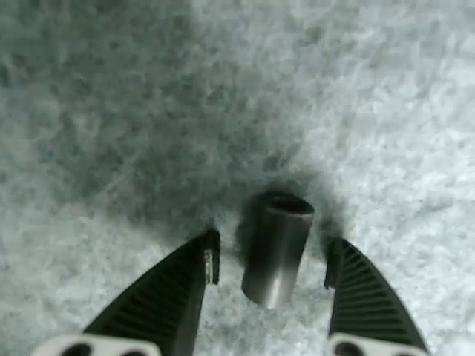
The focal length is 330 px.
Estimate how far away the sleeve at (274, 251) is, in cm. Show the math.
Real span ≈ 3.6 cm
Edges: (261, 304), (289, 194)
Apparent span = √((289 − 261)² + (304 − 194)²) = 114 px
Distance from the camera = focal length × real span ÷ apparent span = 330 × 3.6 ÷ 114 = 10.4 cm
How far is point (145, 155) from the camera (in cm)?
10.6
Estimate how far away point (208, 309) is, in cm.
12.6
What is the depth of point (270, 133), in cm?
10.1
